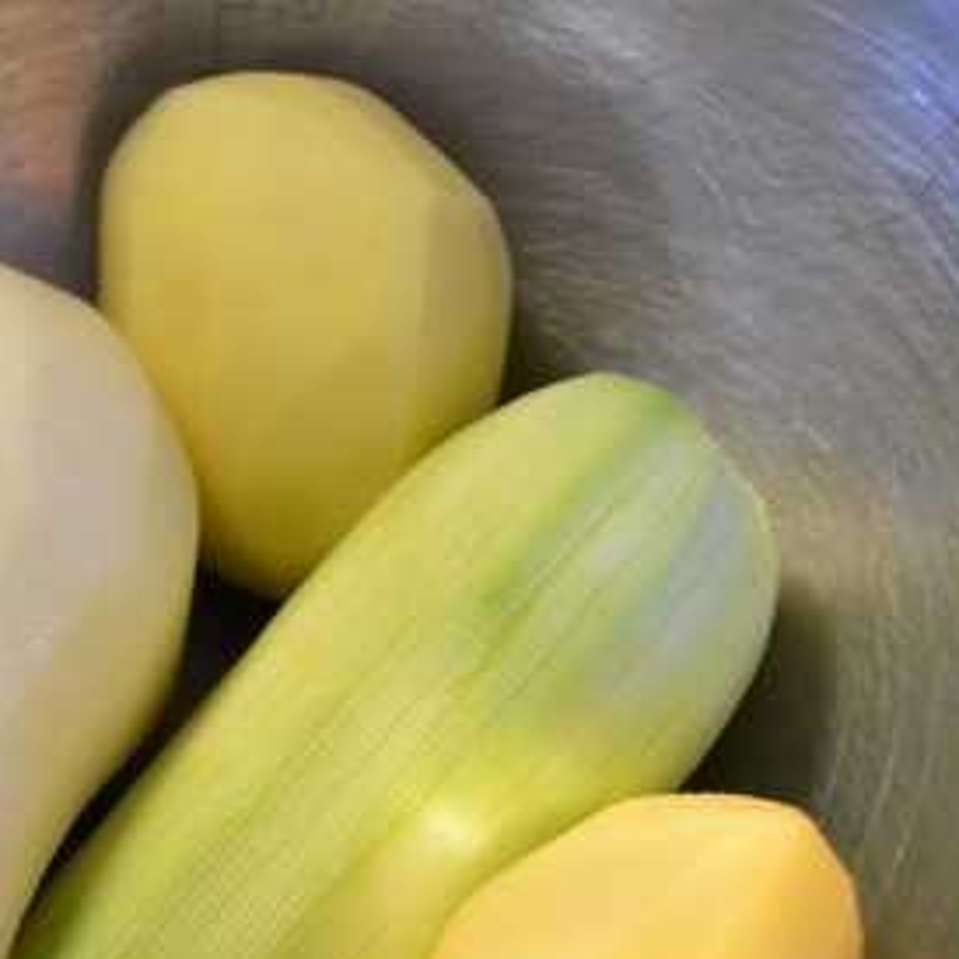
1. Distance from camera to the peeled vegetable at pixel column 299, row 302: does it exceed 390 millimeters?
Yes
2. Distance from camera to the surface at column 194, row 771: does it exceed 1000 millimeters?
No
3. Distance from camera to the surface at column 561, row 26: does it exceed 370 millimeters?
Yes
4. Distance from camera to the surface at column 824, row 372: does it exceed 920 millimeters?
No
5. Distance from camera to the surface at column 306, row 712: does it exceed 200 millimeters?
Yes
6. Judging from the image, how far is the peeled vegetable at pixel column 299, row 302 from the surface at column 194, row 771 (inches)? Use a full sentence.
As the crow flies, the peeled vegetable at pixel column 299, row 302 to the surface at column 194, row 771 is 3.0 inches.
